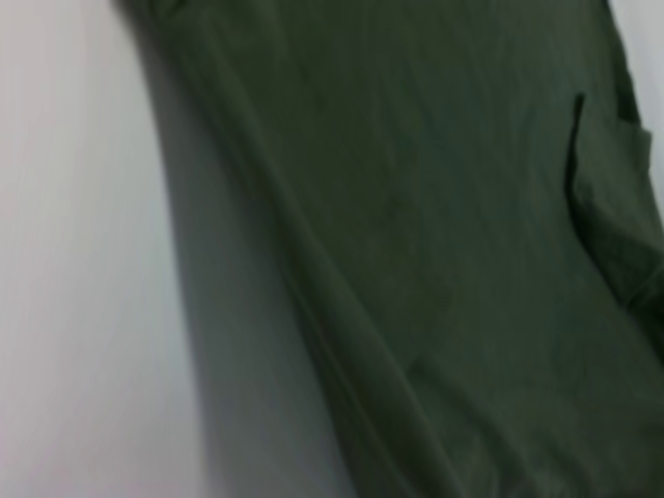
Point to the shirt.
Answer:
(435, 260)

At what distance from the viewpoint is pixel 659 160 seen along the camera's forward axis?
0.653 metres

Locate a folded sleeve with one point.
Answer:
(612, 208)

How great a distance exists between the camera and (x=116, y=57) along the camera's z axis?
0.713ft

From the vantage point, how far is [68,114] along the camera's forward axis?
0.662ft

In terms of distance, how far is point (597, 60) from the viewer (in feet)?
1.846

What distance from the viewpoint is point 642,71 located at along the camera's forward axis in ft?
2.177

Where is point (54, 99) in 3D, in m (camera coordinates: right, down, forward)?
(-0.084, -0.048, 0.199)

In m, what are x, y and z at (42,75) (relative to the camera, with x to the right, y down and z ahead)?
(-0.087, -0.055, 0.196)

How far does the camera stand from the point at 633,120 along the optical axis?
0.600 metres

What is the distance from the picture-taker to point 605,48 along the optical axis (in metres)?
0.583

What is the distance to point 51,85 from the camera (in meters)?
0.198
